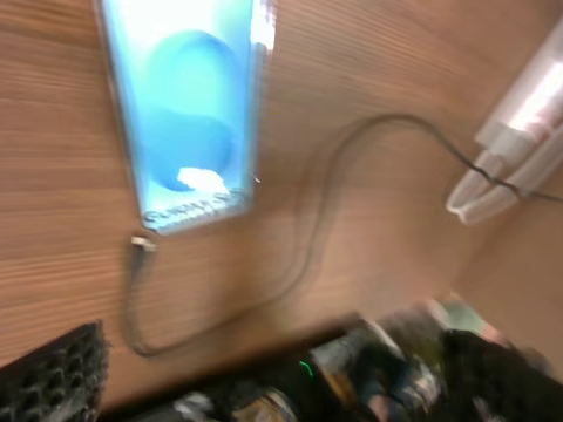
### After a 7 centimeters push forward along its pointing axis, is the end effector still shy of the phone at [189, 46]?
Yes

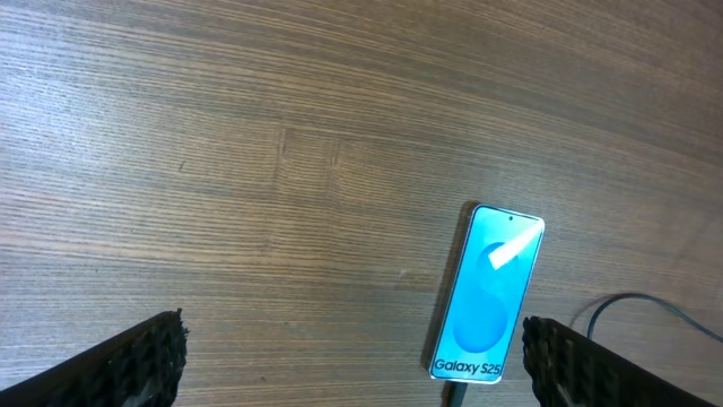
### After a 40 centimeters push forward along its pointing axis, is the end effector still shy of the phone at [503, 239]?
No

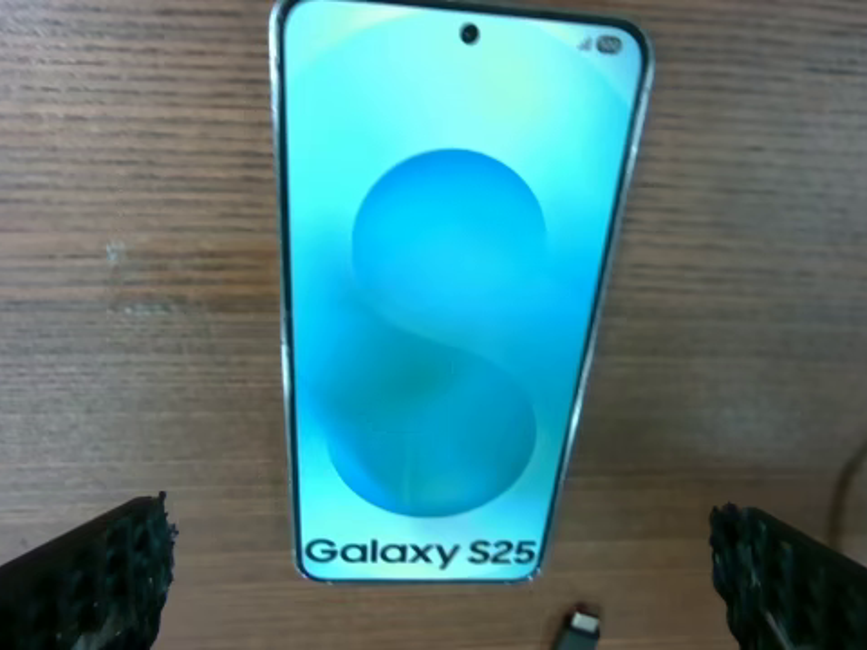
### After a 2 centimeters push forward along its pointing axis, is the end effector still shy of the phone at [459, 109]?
Yes

